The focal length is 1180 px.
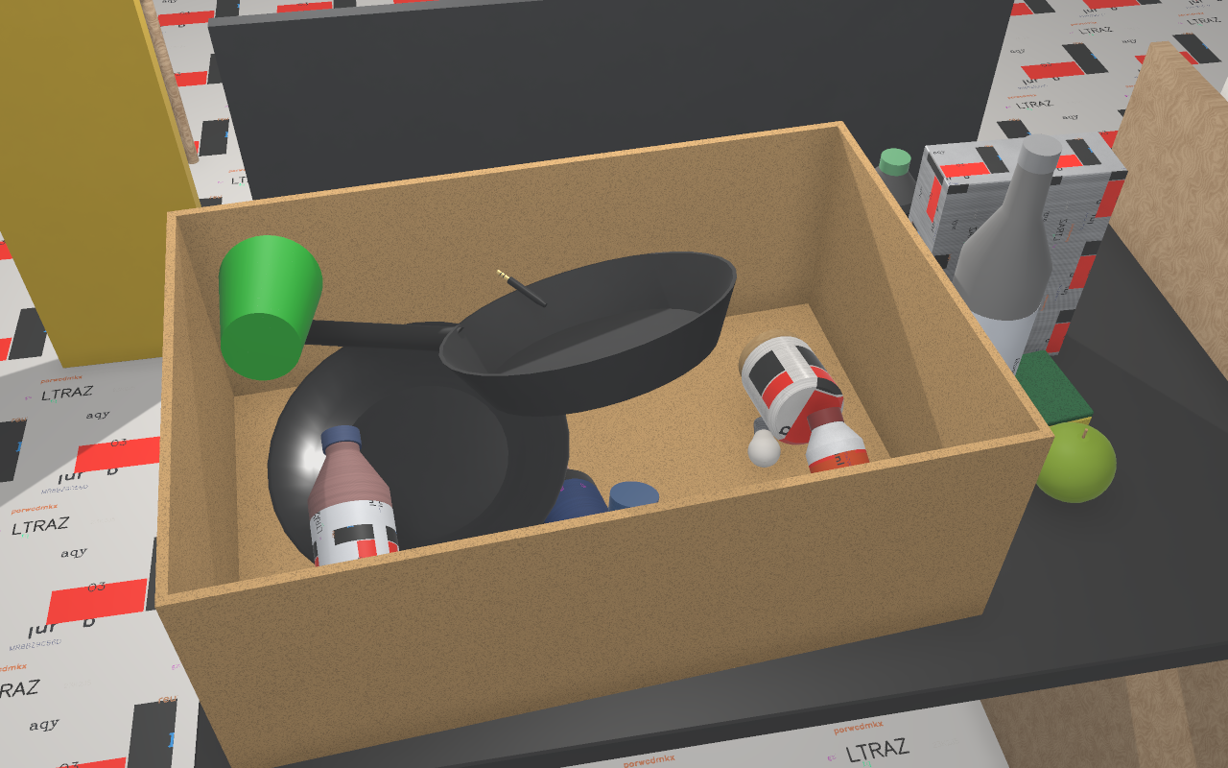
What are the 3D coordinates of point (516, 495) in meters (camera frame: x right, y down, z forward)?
(-0.079, 0.090, 0.955)

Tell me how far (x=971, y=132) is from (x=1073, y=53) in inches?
71.87

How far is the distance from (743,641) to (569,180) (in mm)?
428

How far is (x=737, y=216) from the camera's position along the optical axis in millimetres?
1131

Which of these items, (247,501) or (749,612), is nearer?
(749,612)

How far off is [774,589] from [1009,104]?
2.528 metres

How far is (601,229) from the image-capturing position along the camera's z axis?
1.103 metres

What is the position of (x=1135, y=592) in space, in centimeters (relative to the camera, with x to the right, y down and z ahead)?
(43.7, 17.5, 99.2)

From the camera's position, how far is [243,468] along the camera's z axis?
1076 millimetres

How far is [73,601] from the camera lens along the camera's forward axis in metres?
1.980

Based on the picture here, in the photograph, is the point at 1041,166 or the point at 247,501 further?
the point at 247,501

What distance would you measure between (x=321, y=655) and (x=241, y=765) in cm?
14.4

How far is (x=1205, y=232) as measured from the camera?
1.174 metres

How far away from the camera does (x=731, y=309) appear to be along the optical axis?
47.94 inches

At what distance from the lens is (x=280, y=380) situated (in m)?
1.138

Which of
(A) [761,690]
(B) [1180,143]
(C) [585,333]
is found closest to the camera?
(A) [761,690]

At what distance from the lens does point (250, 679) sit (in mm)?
792

